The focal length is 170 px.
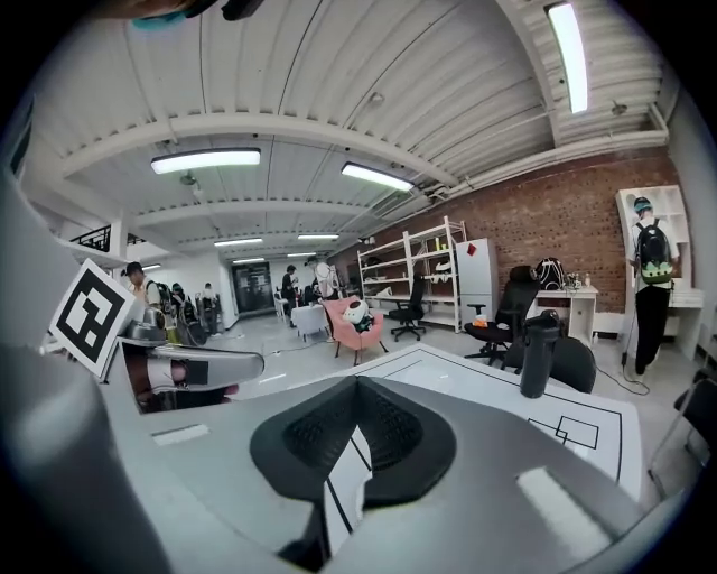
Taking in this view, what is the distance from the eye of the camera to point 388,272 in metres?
4.784

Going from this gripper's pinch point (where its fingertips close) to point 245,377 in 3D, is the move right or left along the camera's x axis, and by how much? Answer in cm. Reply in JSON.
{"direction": "left", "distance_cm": 10.0}

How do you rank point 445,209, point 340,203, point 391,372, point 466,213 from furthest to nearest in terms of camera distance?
point 340,203 > point 445,209 > point 466,213 > point 391,372

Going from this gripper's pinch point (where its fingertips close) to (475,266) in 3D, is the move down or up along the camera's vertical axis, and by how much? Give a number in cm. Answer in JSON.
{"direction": "up", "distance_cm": 44.3}

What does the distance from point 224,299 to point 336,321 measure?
4.572 metres

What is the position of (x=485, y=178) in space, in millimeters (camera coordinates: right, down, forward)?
(1990, -1780, 1998)

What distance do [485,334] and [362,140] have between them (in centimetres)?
249.1

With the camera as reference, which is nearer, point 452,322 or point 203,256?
point 452,322

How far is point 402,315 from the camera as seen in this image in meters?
2.834

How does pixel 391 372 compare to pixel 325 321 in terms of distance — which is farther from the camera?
pixel 325 321

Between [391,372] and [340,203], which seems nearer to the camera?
[391,372]

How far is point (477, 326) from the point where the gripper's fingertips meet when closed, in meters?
1.987

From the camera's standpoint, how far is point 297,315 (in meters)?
3.257

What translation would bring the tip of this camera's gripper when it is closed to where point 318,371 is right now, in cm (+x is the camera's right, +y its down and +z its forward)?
(-53.2, 101.4, 201.3)

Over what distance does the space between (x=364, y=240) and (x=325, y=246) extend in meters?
1.957

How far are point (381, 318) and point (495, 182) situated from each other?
2883 millimetres

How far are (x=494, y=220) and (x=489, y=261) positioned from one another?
933 millimetres

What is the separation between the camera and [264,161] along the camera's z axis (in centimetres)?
180.1

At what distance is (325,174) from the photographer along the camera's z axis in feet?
7.844

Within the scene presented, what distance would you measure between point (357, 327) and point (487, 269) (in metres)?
2.051

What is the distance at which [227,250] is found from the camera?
4609 mm

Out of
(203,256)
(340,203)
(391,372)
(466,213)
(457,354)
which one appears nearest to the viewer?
(391,372)

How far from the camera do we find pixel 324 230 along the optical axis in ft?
16.949

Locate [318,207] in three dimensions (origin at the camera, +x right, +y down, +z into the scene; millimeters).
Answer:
(-844, -1765, 3290)

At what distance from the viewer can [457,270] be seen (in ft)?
8.681

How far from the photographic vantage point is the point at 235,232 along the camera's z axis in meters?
3.833

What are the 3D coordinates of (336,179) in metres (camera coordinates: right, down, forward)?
(-0.388, -1.952, 2.621)
